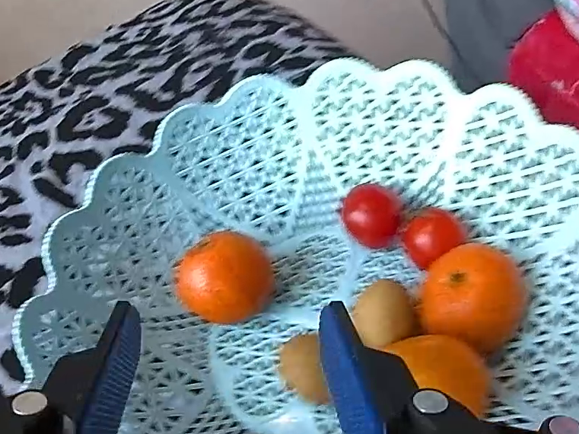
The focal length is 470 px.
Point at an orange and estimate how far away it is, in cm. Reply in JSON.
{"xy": [224, 276], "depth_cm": 17.6}
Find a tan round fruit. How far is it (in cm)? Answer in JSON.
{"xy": [300, 369], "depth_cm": 14.8}
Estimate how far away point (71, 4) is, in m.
1.04
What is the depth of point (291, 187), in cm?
22.6
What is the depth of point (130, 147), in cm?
32.0
